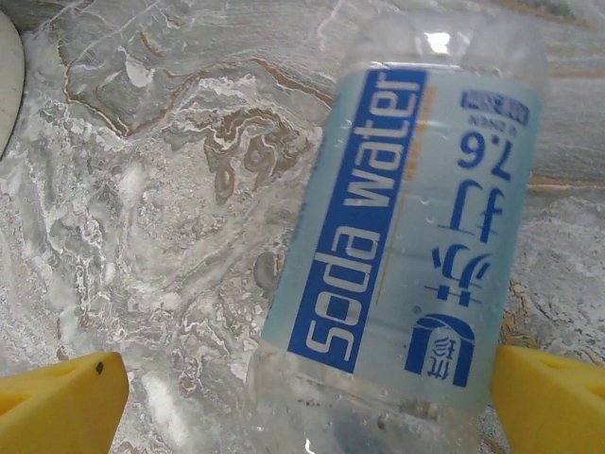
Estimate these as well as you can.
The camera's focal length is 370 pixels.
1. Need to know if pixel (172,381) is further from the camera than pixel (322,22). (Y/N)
N
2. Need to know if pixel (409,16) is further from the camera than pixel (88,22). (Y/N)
N
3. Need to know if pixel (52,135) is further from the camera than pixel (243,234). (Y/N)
Y
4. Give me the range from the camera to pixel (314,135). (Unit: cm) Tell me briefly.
The camera is separated from pixel (314,135) by 16.5 centimeters.
